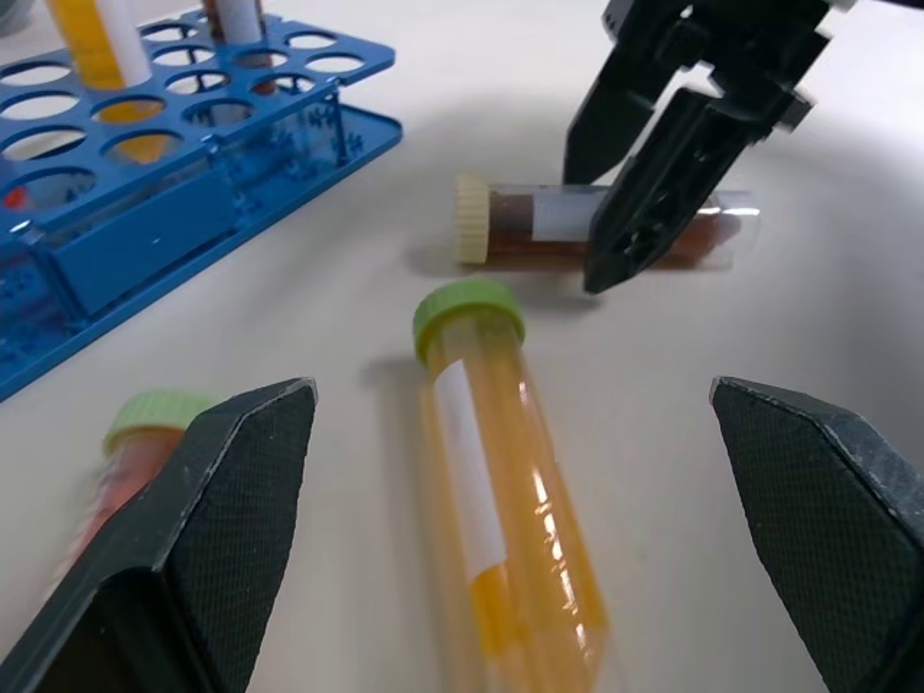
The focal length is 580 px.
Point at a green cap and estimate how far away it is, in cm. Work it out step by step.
Position in the image: (159, 407)
Opposite edges: (110, 428), (206, 397)
Apparent size = √((206 - 110)² + (428 - 397)²) = 101 px
Actual size ≈ 2.3 cm
Distance = focal length · actual size / apparent size = 580 · 2.3 / 101 = 13.2 cm
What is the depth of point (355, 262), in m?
0.233
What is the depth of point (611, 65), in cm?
20.7
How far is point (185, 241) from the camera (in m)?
0.219
